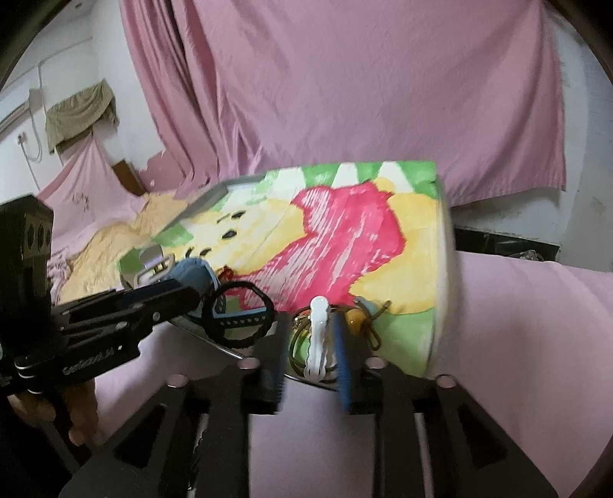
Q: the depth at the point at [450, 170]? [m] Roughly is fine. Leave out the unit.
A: 0.69
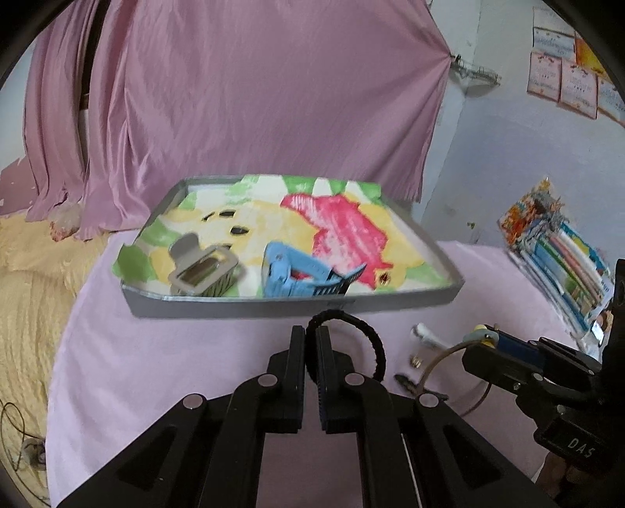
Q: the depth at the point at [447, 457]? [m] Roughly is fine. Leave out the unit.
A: 0.04
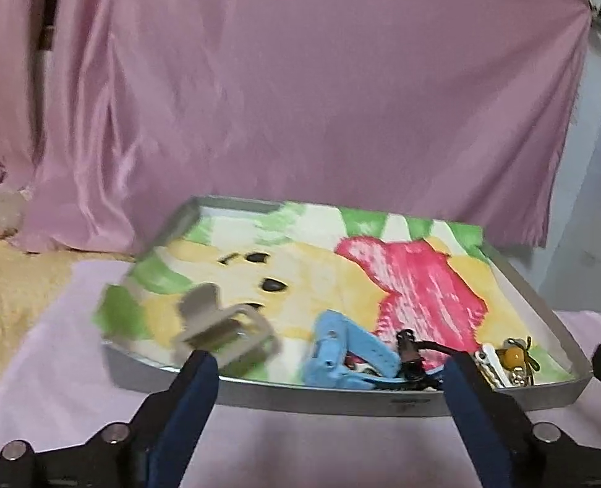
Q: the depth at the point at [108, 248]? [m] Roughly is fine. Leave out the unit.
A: 0.70
